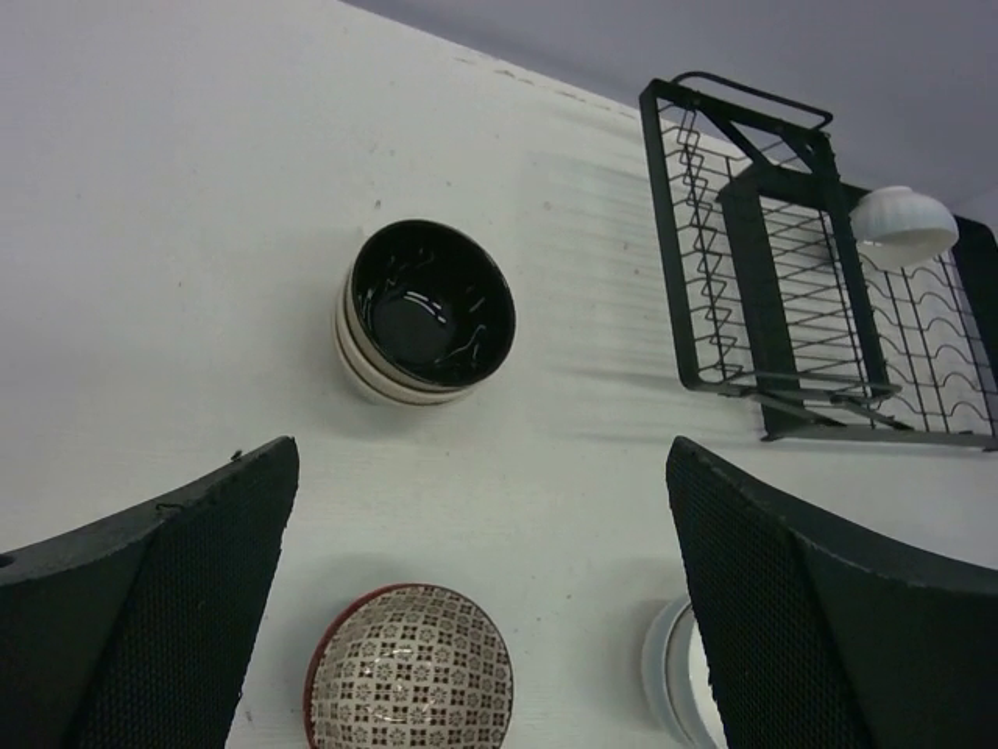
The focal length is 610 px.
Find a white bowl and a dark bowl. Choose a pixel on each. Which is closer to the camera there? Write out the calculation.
White bowl: pixel (902, 227), depth ≈ 64.5 cm
Dark bowl: pixel (431, 297), depth ≈ 42.8 cm
Compare the depths: 42.8 < 64.5
Closer: dark bowl
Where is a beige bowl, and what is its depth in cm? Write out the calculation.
Position in the image: (410, 670)
Opposite edges: (311, 666), (510, 666)
Apparent size = 510 - 311 = 199 px
Physical size ≈ 11.4 cm
Depth = focal length · physical size / apparent size = 610 · 11.4 / 199 = 34.9 cm
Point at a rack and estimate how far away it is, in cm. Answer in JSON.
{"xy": [867, 323], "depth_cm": 51.9}
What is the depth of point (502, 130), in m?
0.592
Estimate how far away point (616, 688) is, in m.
0.464
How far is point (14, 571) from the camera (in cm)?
7.4
